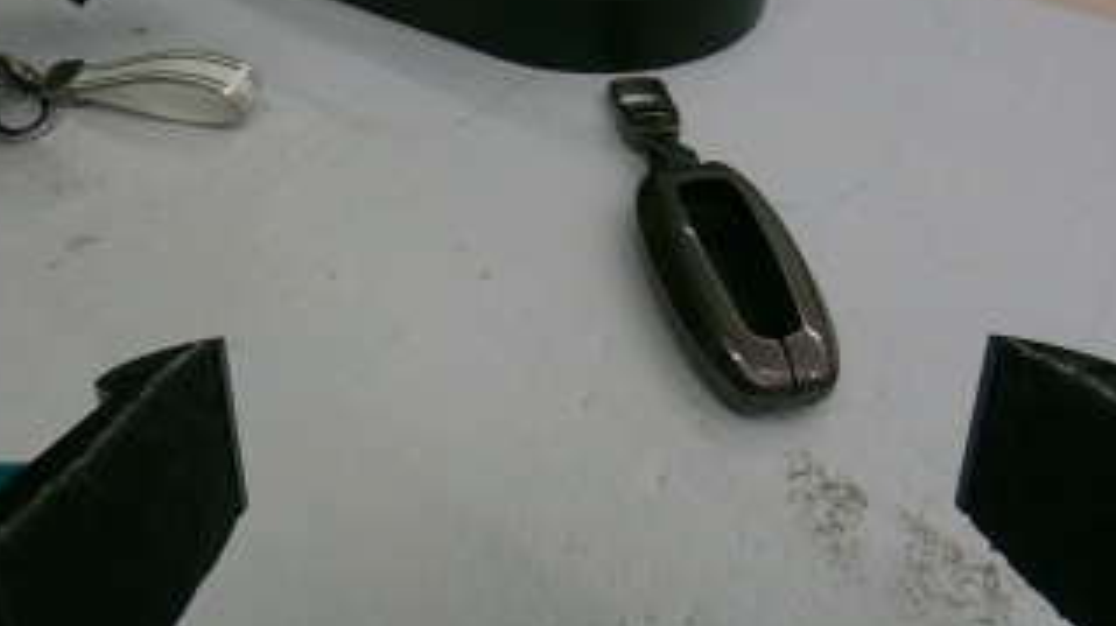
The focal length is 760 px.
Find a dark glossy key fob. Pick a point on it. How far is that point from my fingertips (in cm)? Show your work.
Where the fingertips would meet: pixel (577, 379), depth ~ 11.2 cm
Dark glossy key fob: pixel (732, 274), depth ~ 19.5 cm
Forward = object depth - fingertip depth = 19.5 - 11.2 = 8.3 cm
Right of the fingertips ~ 4.6 cm
Down from the fingertips ~ -2.2 cm
Straight-line distance = sqrt(forward**2 + right**2 + down**2) = sqrt(8.3**2 + 4.6**2 + (-2.2)**2) = 9.7 cm
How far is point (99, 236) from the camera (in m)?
0.235
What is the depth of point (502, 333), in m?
0.203
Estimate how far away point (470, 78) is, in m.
0.295
